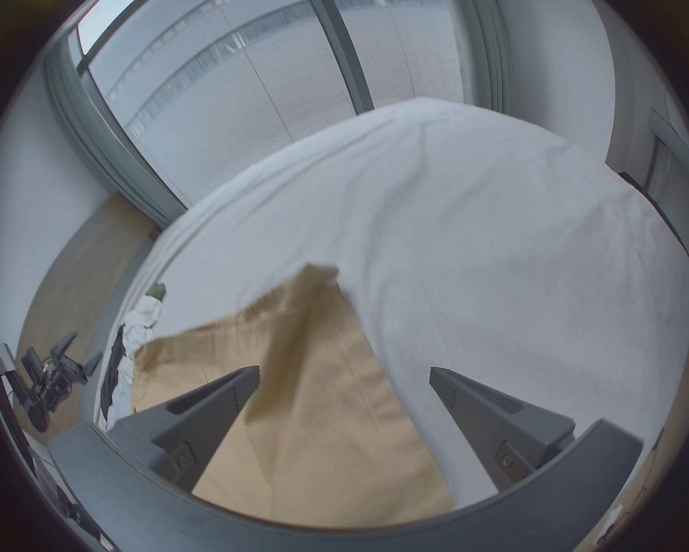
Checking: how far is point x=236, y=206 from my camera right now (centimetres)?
The z-distance from the camera to point x=236, y=206 is 51.6 centimetres.
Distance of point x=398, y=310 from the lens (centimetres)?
Along the camera's viewing axis, point x=398, y=310 is 17.1 centimetres out.
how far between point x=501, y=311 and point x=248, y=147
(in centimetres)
Point x=501, y=311 and point x=248, y=147 are 135.2 centimetres apart.
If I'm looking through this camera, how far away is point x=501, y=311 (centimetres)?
The depth of point x=501, y=311 is 13.4 centimetres.
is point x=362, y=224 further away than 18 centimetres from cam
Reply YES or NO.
YES
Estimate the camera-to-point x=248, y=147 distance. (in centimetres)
Point x=248, y=147 lies at roughly 91.9 centimetres from the camera.
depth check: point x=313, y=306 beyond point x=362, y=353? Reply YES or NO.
YES
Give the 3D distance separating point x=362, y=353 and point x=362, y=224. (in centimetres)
The direct distance between point x=362, y=353 and point x=362, y=224 works out to 17.5 centimetres.
